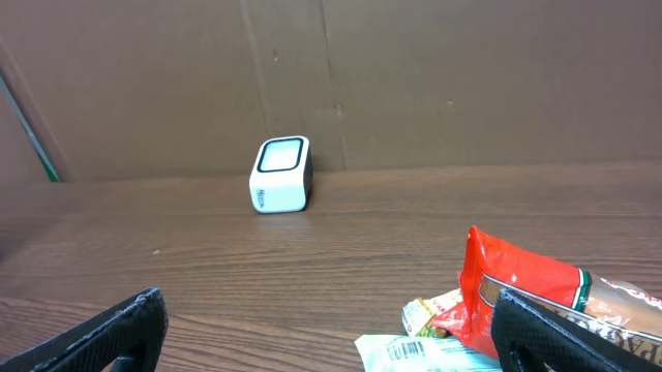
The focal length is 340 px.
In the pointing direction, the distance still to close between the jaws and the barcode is 3 inches.
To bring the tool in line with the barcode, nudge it right.
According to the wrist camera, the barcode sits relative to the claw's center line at 5 inches down.
